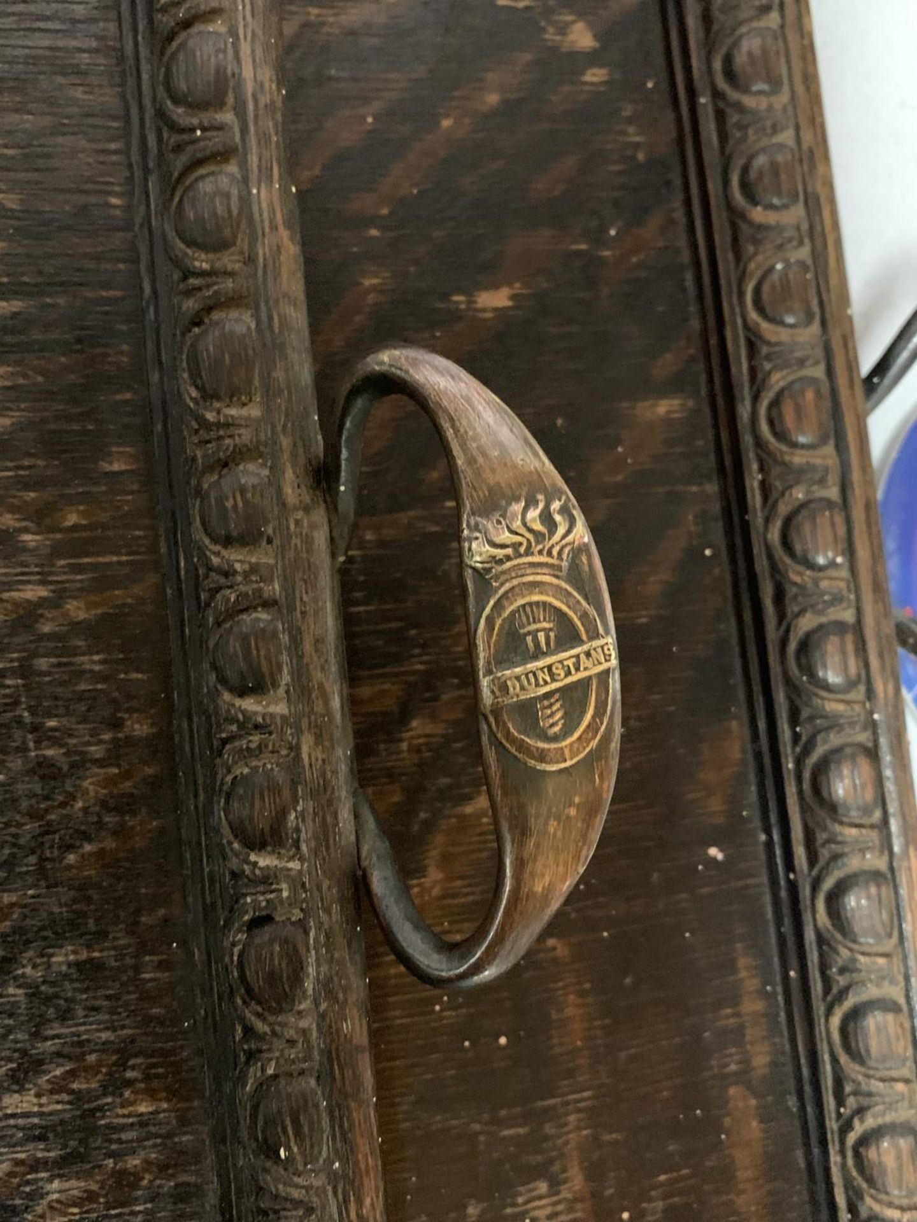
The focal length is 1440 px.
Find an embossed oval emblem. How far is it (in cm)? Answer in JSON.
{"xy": [539, 636], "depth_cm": 24.5}
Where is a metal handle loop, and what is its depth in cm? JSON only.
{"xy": [509, 660], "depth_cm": 24.4}
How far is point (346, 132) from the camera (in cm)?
32.4
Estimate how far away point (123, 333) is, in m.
0.279
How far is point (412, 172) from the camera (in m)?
0.328
